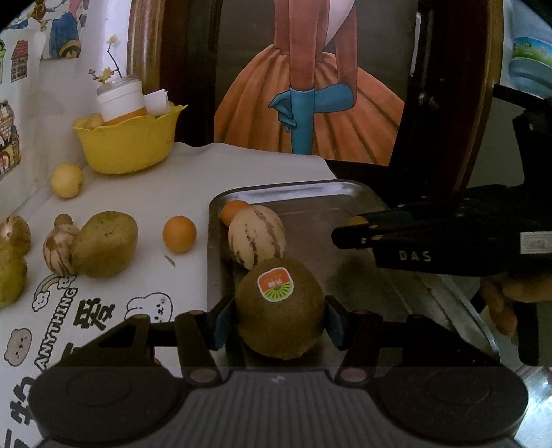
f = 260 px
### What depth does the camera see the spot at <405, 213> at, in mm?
about 198 mm

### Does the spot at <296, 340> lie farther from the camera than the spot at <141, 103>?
nope

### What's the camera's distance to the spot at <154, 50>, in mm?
about 370 mm

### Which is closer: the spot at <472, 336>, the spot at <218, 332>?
the spot at <218, 332>

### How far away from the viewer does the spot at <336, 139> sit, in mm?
about 754 mm

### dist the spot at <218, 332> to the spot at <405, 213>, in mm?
about 173 mm

